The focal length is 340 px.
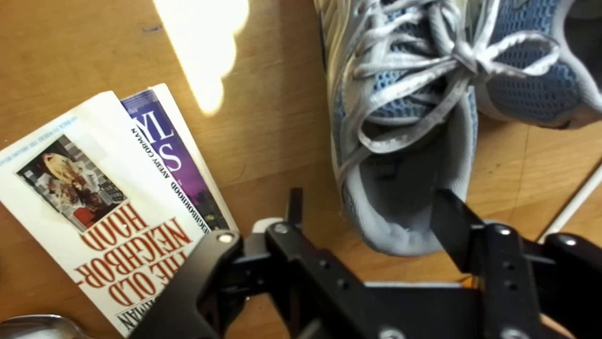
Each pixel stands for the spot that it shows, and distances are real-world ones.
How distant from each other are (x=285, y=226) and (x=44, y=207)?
0.685 feet

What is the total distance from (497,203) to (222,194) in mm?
225

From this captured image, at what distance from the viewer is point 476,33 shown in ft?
0.462

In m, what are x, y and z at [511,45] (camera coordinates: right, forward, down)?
(0.092, 0.152, -0.055)

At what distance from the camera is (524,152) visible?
26.7 centimetres

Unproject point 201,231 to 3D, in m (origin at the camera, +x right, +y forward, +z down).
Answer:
(-0.074, 0.251, 0.044)

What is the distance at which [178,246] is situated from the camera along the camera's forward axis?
249mm

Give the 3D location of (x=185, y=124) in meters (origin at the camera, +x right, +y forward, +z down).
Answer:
(-0.089, 0.259, -0.035)

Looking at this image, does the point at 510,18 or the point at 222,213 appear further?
the point at 222,213

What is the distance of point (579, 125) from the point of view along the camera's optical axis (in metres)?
0.172

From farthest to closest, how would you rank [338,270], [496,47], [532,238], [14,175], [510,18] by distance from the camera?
[532,238] → [14,175] → [510,18] → [496,47] → [338,270]

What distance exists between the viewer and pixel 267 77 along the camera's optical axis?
0.251 m

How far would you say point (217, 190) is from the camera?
0.271 meters

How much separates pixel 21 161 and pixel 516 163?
35.4 centimetres

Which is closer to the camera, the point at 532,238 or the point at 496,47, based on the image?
the point at 496,47

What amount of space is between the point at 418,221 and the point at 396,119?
7.8 cm

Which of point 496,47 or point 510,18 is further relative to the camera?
point 510,18

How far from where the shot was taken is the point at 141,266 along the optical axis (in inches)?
10.07

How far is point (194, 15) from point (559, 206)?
1.043ft

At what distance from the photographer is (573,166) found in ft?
0.886

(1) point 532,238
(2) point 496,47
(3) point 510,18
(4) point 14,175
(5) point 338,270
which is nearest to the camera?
(5) point 338,270

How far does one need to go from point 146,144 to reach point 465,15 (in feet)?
0.667

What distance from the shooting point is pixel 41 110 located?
263 millimetres
